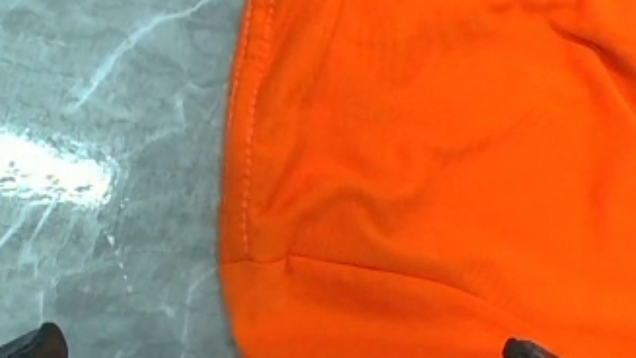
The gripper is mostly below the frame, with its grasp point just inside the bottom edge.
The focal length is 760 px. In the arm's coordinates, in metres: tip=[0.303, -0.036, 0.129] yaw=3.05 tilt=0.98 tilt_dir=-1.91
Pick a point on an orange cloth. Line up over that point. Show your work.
Orange cloth: at (582, 80)
Where the gripper would land: (178, 330)
Error right in the picture ≈ 0.156 m
Error up in the picture ≈ 0.100 m
Picture right, in the arm's axes = (cos(yaw), sin(yaw)) = (cos(3.05), sin(3.05)) = (-0.996, 0.091)
Picture up, in the arm's axes = (-sin(yaw), cos(yaw)) = (-0.091, -0.996)
Move = error right * picture right + error up * picture up = 0.156 * (-0.996, 0.091) + 0.100 * (-0.091, -0.996) = (-0.164, -0.085) m
New position = tip + move = (0.303, -0.036) + (-0.164, -0.085) = (0.139, -0.121) m
Length of the move = sqrt((-0.164)^2 + (-0.085)^2) = 0.185 m
Lined up already (within 0.02 m)? 0.185 >= 0.02, so no
